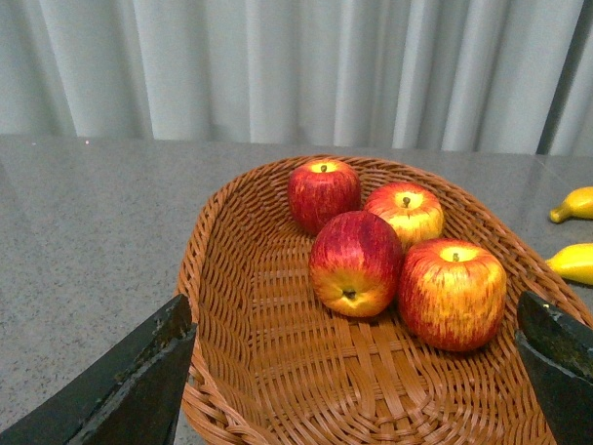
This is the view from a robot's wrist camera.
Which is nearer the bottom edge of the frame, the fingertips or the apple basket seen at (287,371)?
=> the apple basket seen at (287,371)
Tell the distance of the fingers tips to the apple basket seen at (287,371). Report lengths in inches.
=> 6.4
